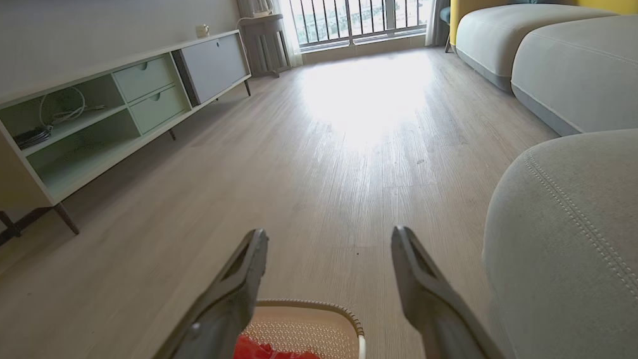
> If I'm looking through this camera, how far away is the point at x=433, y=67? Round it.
2.46 m
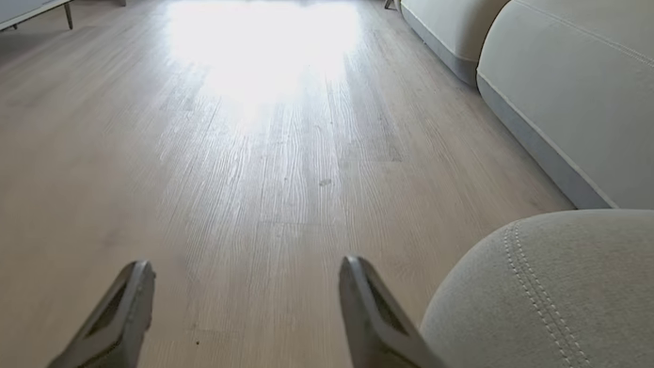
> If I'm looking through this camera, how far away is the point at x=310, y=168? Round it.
1.16 m
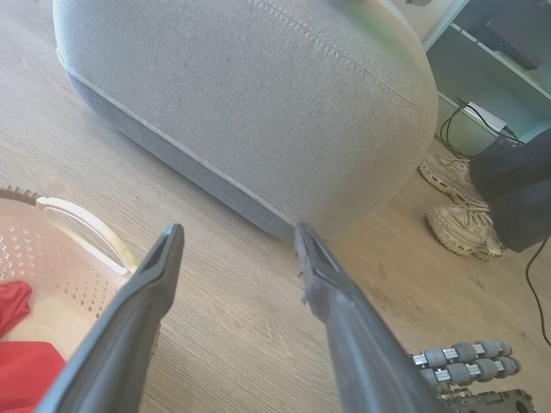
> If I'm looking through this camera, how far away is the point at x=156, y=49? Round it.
0.34 m
